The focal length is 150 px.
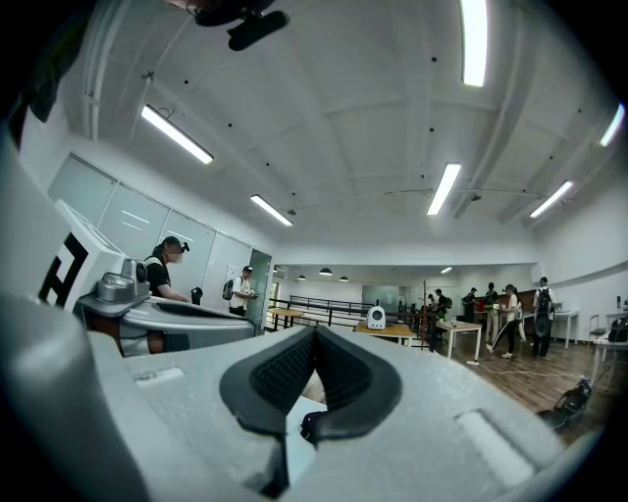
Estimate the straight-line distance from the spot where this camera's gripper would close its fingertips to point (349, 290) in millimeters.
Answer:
5839

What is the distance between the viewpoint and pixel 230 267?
308.8 centimetres

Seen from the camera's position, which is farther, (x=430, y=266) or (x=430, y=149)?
(x=430, y=266)

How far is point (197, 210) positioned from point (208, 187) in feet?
1.867

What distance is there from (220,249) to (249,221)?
114.3 cm

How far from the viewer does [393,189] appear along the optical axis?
2.844 m

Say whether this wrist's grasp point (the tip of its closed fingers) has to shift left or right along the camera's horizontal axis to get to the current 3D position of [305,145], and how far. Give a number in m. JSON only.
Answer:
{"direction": "left", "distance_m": 0.186}

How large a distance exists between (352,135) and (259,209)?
2936 mm

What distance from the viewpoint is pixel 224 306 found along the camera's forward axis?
2.858 meters

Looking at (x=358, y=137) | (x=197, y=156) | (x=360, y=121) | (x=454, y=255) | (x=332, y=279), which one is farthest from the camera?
(x=332, y=279)

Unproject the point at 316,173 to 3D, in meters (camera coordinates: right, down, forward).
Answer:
(-0.012, -1.592, 2.792)

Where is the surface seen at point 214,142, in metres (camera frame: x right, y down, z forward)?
(-1.852, -1.969, 1.996)

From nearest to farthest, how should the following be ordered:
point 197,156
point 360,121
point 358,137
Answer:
point 197,156
point 360,121
point 358,137

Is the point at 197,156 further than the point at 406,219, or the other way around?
the point at 406,219

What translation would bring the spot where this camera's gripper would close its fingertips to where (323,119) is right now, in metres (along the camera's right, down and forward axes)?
(0.098, -1.977, 1.619)

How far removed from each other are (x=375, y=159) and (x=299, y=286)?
16.098ft

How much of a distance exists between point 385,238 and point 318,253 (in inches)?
71.92

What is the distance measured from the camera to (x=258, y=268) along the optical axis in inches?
166.64

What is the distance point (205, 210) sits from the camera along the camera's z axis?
101.69 inches

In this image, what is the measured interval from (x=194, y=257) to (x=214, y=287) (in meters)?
0.750

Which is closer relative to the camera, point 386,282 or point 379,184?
point 379,184

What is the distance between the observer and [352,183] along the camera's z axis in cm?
293.9

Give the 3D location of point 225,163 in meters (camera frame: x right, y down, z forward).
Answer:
(-1.858, -1.790, 2.456)

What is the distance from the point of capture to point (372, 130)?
1.777m

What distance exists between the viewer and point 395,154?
2.063m

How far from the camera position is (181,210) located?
2.134 meters

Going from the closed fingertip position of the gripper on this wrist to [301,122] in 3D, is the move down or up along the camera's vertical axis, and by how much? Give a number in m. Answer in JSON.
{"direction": "up", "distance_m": 1.987}
